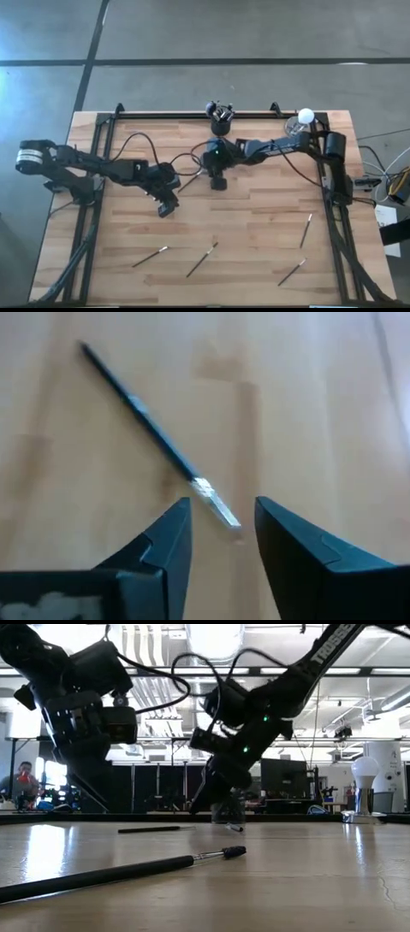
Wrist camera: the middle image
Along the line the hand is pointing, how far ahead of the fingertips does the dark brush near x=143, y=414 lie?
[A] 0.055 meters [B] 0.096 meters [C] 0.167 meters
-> A
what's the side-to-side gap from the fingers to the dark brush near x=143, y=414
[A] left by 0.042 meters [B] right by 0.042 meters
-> A
